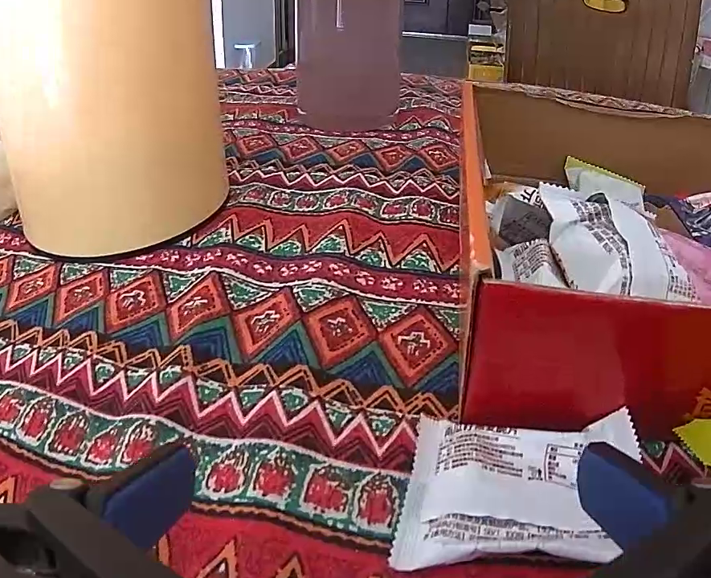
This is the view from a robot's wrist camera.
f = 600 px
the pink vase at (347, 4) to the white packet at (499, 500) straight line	384 mm
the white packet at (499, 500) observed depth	179 mm
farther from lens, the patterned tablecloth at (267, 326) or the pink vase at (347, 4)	the pink vase
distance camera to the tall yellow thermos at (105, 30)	260 mm
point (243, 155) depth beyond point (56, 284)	134 mm
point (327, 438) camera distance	217 mm
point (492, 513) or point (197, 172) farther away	point (197, 172)
